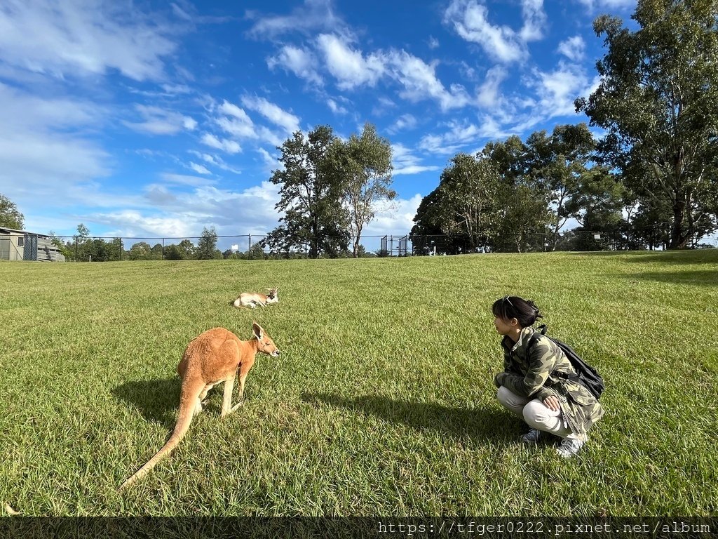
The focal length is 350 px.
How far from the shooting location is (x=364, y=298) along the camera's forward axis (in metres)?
8.95

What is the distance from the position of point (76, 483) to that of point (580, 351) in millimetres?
5332

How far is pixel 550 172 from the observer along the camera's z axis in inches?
1561

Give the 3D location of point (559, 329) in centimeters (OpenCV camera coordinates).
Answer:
(326, 97, 564)

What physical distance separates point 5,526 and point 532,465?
3213mm

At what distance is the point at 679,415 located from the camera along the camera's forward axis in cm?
295

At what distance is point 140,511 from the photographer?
2076 mm

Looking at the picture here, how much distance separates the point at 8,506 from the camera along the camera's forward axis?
2.06 meters

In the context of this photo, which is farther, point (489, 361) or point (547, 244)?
point (547, 244)

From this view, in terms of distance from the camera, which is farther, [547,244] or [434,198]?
[434,198]

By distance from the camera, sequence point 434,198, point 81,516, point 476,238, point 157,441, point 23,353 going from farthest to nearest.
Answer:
point 434,198 → point 476,238 → point 23,353 → point 157,441 → point 81,516

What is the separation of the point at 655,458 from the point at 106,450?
13.0 feet

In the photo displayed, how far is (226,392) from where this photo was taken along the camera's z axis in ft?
10.1

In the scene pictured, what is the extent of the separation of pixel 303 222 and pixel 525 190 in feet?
83.3

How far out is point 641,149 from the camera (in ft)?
77.0

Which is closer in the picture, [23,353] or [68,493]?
[68,493]

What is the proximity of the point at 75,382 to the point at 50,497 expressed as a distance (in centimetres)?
214

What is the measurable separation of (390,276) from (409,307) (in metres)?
5.29

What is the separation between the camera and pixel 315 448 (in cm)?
264

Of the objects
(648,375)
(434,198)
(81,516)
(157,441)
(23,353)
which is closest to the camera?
(81,516)

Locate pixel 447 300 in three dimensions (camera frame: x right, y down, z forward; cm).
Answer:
(212, 74, 830)

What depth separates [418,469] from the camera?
7.82 feet

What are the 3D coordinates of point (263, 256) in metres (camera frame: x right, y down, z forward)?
(-10.86, -1.47, 39.50)
